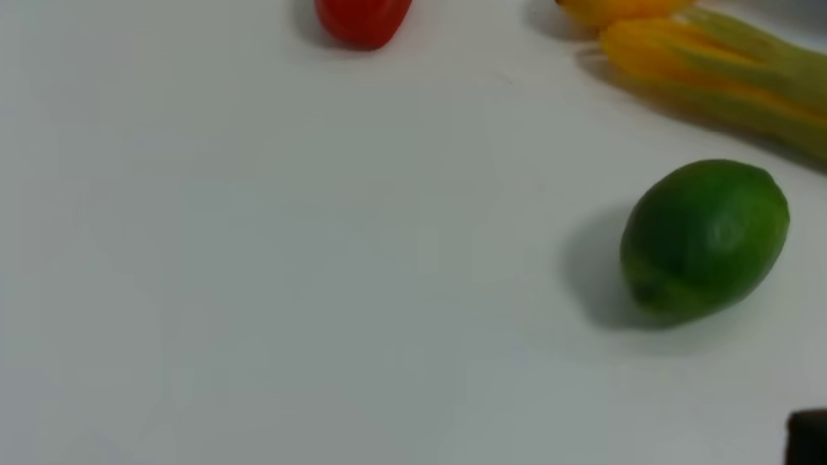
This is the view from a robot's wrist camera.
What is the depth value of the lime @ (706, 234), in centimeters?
Depth: 38.8 centimeters.

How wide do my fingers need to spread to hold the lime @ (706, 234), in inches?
Best guess: 3.0 inches.

